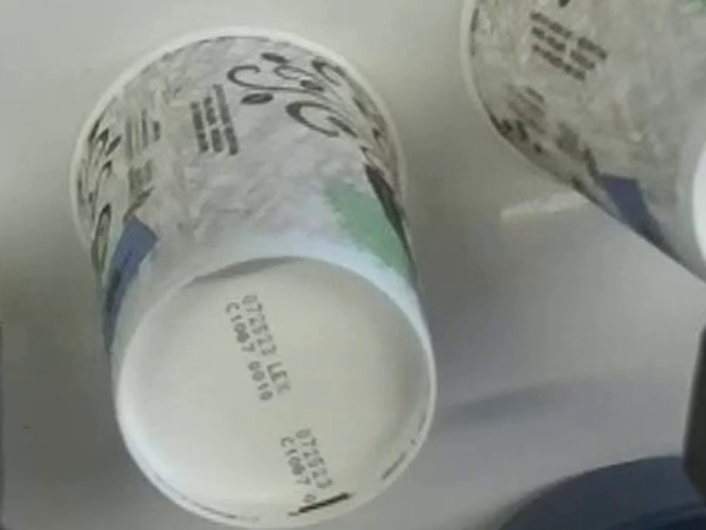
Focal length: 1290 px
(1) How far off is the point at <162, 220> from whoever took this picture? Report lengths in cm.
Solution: Roughly 25.4 cm from the viewpoint.
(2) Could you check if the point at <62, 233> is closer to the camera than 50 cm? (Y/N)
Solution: Y
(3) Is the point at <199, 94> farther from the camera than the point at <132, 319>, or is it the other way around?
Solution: The point at <199, 94> sits farther back.
